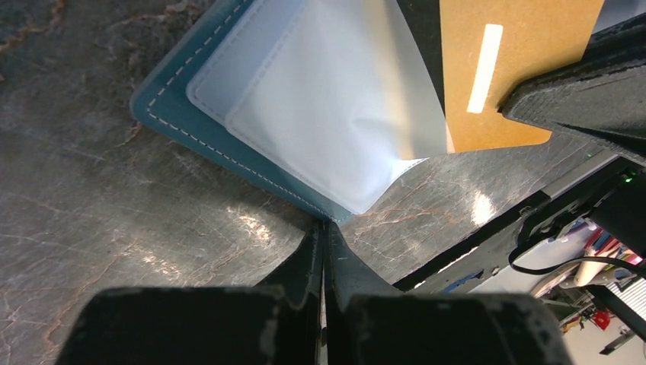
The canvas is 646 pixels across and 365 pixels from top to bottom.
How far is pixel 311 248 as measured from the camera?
0.104 m

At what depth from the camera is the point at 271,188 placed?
0.113 metres

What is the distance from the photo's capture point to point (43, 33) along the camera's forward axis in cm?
6.3

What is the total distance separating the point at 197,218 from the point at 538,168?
0.225 metres

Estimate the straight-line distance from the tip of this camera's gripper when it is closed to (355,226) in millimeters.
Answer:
23

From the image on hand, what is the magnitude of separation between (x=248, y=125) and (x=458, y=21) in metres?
0.062

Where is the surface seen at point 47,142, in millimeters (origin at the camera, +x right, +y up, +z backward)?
(-65, 10, -76)

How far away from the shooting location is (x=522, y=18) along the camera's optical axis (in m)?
0.084

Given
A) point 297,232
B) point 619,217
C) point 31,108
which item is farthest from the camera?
point 619,217

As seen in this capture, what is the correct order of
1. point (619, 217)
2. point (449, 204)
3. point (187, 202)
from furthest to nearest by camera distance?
point (619, 217) > point (449, 204) > point (187, 202)

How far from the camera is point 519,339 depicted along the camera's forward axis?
0.030 metres

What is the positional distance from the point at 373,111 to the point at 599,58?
6.1 cm

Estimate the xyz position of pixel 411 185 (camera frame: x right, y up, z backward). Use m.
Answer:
(0.042, -0.001, -0.165)

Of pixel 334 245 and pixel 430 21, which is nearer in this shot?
pixel 430 21

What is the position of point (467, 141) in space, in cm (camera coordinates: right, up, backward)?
(5.0, 1.5, -11.8)

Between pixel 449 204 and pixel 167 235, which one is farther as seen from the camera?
pixel 449 204

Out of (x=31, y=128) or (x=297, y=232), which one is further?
(x=297, y=232)

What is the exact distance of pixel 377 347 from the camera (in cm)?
3.0

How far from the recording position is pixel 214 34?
74mm

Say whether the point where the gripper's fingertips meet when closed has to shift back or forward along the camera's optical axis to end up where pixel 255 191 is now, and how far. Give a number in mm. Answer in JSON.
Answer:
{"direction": "back", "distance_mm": 32}

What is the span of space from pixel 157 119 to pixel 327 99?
0.149 ft

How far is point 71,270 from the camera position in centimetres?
10.3

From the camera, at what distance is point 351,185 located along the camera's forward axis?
0.414 ft

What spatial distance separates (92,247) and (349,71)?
0.095m

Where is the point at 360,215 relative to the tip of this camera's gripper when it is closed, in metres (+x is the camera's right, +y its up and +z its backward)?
(0.018, 0.003, -0.012)

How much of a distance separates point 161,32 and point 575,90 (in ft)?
0.347

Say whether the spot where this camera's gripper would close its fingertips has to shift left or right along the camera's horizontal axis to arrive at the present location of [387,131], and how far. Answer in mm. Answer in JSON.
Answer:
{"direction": "right", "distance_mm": 22}
